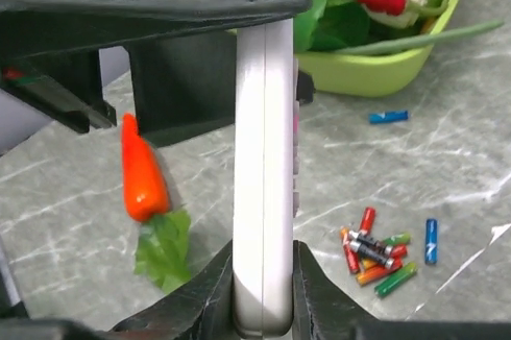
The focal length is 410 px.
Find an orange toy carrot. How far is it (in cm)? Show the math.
Position in the image: (145, 192)
Edge pixels: (123, 170), (157, 162)
Span in pixels = √((157 − 123)² + (170 − 162)²) = 35 px
Actual span ≈ 3.8 cm
Depth = focal length × actual span / span in pixels = 410 × 3.8 / 35 = 44.5 cm
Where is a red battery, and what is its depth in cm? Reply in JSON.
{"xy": [351, 259], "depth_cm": 38.5}
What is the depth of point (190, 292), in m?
0.096
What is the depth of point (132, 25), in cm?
10.2
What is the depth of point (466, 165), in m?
0.419
